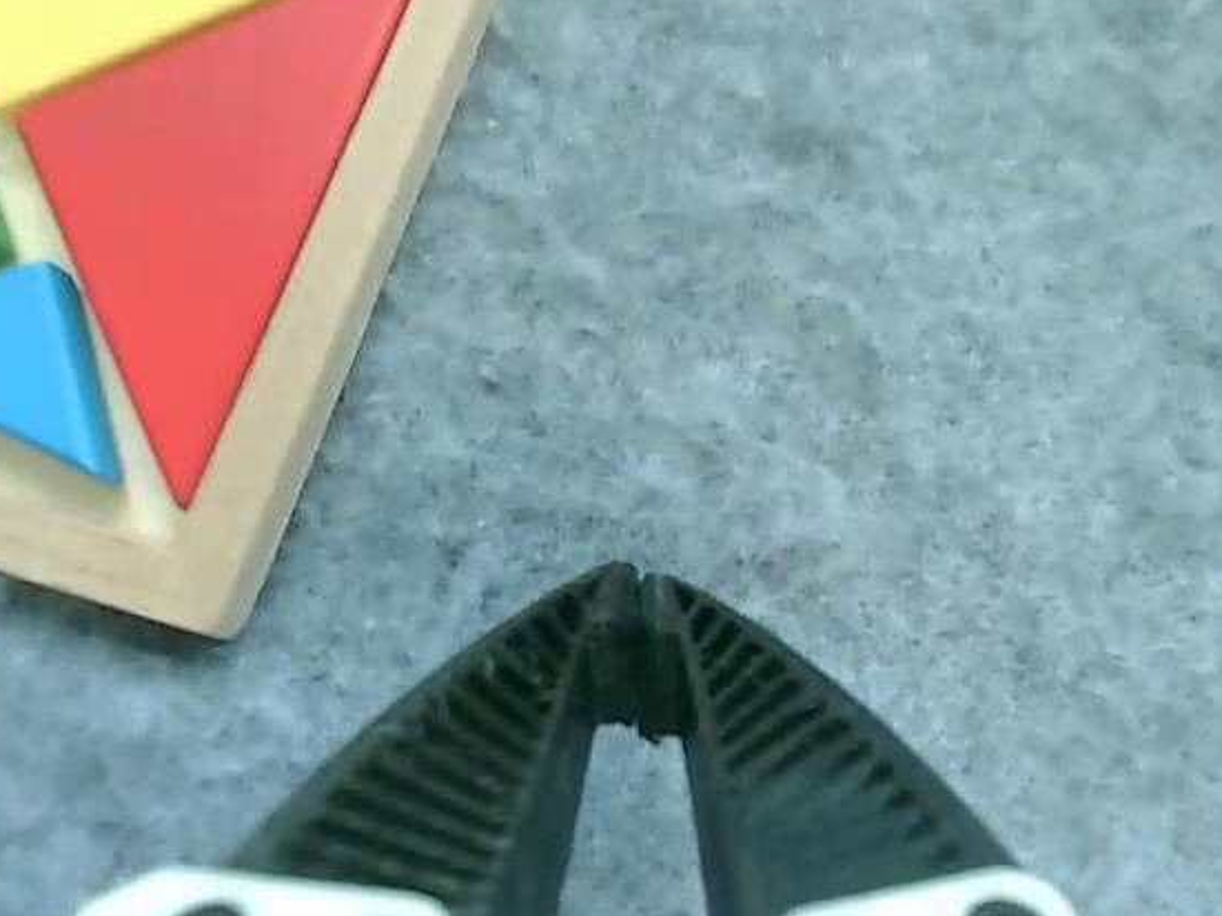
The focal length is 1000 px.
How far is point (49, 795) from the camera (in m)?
0.14
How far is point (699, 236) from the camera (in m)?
0.16
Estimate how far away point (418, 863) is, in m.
0.08
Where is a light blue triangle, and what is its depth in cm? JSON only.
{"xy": [38, 371], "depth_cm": 14.2}
